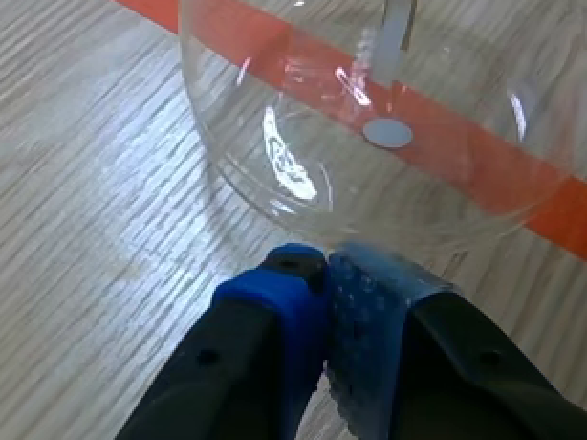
[request] Depth of the point at 14,314 from the viewer in inches? Tell me briefly.
[reply] From where the picture was taken, the point at 14,314 is about 6.5 in away.
[request] Depth of the flask @ 434,2 from the viewer in inches? Tell me briefly.
[reply] From where the picture was taken, the flask @ 434,2 is about 8.3 in away.
[request] Depth of the point at 44,20 from the viewer in inches? Tell me briefly.
[reply] From where the picture was taken, the point at 44,20 is about 8.2 in away.
